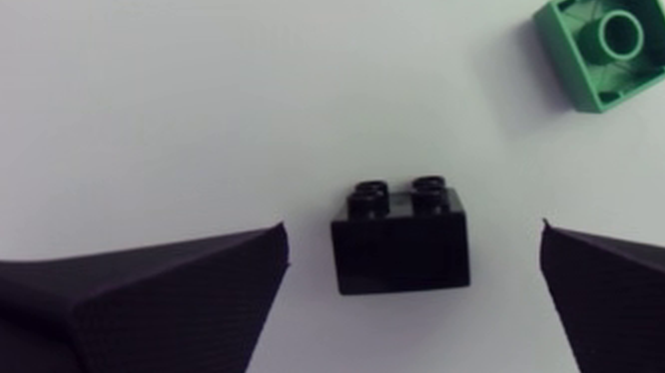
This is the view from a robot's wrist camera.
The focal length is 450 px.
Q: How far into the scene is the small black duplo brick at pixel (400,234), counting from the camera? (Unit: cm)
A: 10.2 centimetres
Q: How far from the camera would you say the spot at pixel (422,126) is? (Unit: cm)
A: 12.8 centimetres
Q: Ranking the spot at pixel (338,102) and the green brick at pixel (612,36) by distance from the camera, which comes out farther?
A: the spot at pixel (338,102)
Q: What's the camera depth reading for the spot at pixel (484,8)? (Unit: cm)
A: 11.8 centimetres
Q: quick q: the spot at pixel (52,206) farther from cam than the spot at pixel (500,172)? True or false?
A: true
